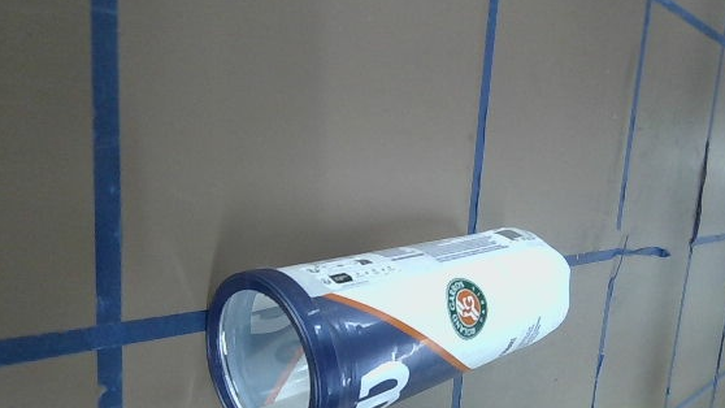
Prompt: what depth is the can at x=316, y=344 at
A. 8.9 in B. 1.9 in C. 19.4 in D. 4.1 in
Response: A

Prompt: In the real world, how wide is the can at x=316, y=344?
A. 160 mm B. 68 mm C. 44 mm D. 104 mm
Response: B

